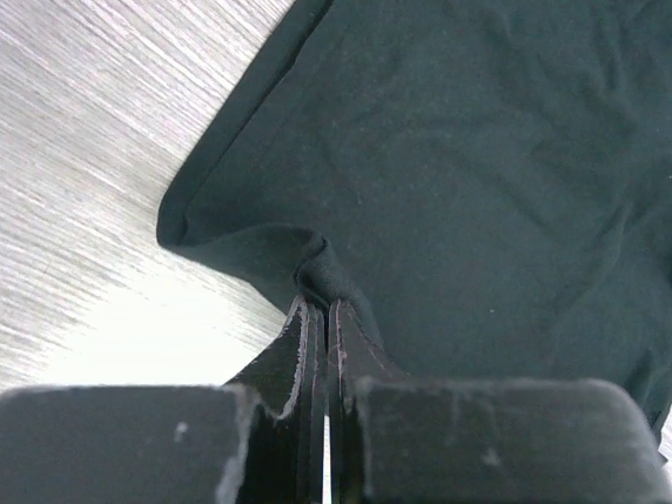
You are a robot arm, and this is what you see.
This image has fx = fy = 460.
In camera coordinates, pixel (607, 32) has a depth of 336 millimetres.
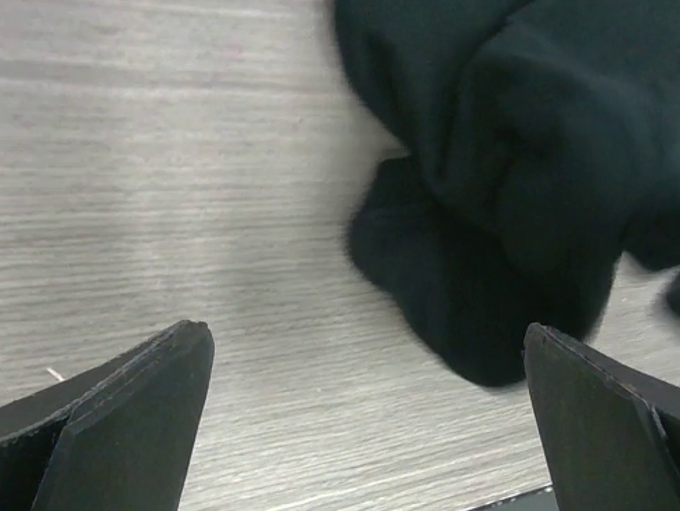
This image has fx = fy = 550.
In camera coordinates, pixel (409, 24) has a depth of 266 millimetres.
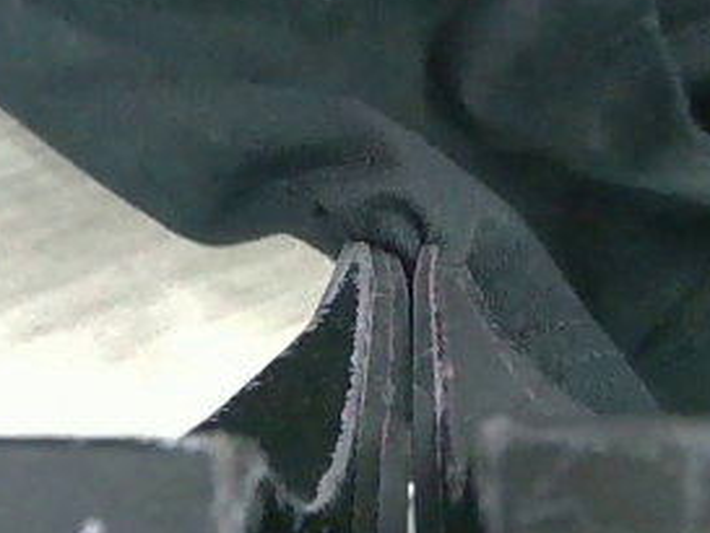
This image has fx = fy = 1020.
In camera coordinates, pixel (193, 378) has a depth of 216 millimetres.
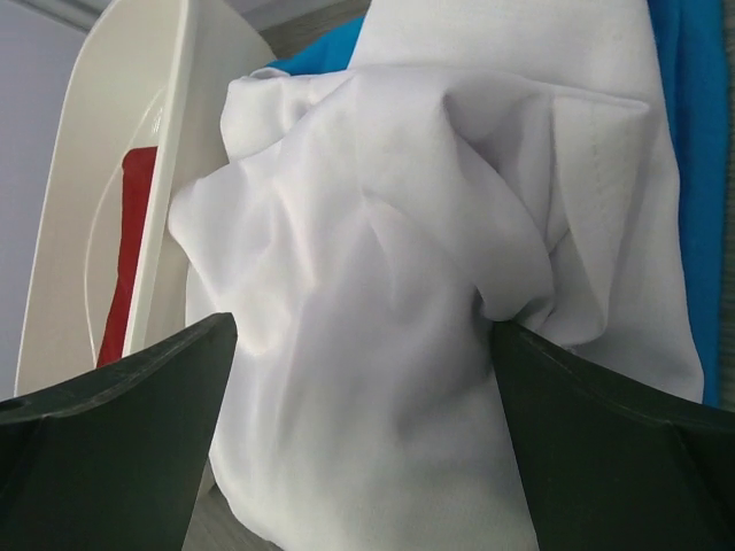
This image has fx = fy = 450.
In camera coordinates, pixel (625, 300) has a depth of 129 millimetres.
